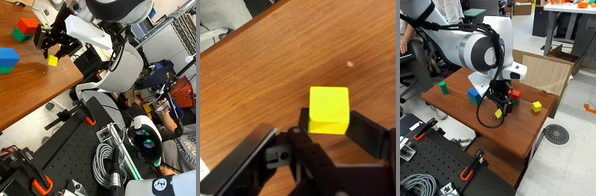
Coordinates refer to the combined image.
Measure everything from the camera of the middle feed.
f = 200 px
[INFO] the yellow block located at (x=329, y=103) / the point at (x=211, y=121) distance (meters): 0.129
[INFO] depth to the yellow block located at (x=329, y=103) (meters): 0.149
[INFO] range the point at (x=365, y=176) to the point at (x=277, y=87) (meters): 0.119
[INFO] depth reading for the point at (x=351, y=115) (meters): 0.153
